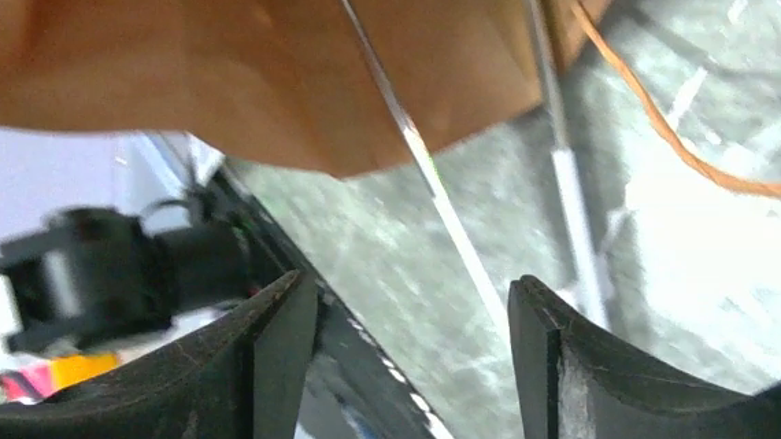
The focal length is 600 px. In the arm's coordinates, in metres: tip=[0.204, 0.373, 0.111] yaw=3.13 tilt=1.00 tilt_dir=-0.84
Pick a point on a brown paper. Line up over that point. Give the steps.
Brown paper: at (87, 10)
Going straight down, the gripper lands at: (627, 225)
Offset right in the picture: about -0.112 m
Offset up in the picture: about 0.075 m
Picture right, in the arm's axes = (cos(yaw), sin(yaw)) = (cos(3.13), sin(3.13)) = (-1.000, 0.012)
Picture up, in the arm's axes = (-sin(yaw), cos(yaw)) = (-0.012, -1.000)
Move = offset right * picture right + offset up * picture up = -0.112 * (-1.000, 0.012) + 0.075 * (-0.012, -1.000) = (0.111, -0.076) m
Goal = tip + move = (0.204, 0.373) + (0.111, -0.076) = (0.315, 0.297) m
Length of the move = sqrt(0.111^2 + (-0.076)^2) = 0.135 m
Already lined up (within 0.02 m)? 0.135 >= 0.02, so no
